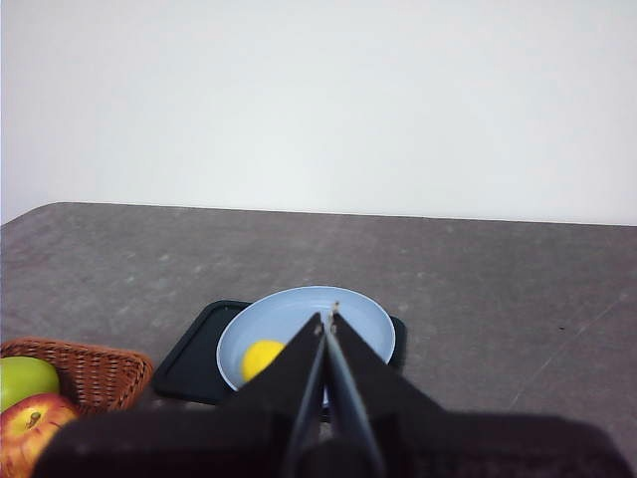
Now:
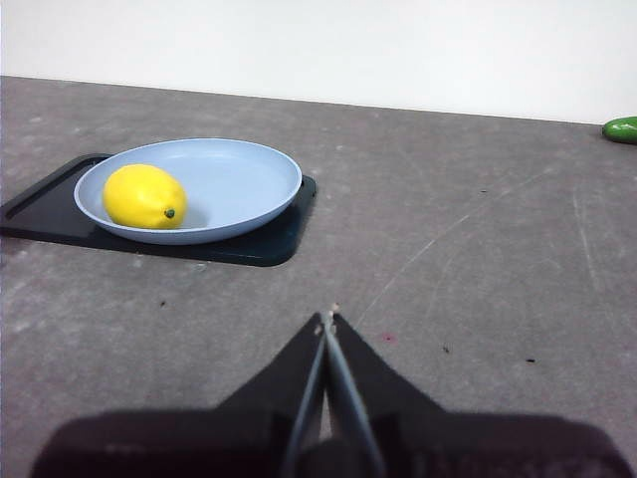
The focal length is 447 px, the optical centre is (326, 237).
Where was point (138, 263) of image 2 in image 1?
hidden
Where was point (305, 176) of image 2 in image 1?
[395, 320]
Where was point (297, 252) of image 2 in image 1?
hidden
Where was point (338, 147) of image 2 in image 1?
[420, 275]
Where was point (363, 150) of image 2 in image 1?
[443, 278]
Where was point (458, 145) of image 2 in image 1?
[532, 267]
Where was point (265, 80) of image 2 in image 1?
[346, 199]
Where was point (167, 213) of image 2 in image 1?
hidden
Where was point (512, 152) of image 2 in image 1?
[586, 273]
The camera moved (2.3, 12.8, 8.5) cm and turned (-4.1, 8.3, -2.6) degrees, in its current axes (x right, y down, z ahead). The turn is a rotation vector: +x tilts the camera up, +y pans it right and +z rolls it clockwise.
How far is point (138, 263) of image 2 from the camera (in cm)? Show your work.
Match in image 1: hidden, so can't triangulate
Depth ≈ 35.7 cm
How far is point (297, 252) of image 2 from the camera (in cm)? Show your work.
Match in image 1: hidden, so can't triangulate
Depth ≈ 38.0 cm
